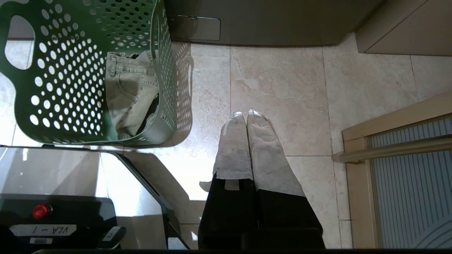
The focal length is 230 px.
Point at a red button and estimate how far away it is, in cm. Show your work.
Location: (41, 211)
Edge pixels: (33, 212), (50, 212)
Span in the image = 50 - 33 = 17 px
Actual span ~ 3.0 cm
Distance from the camera = focal length * actual span / span in the image = 230 * 3.0 / 17 = 40.6 cm
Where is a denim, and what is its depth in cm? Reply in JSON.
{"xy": [131, 79], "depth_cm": 64.9}
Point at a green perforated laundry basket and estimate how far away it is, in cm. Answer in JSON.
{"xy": [83, 28], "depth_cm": 60.5}
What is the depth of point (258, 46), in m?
0.811
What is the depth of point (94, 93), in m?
0.667
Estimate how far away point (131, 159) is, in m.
0.705
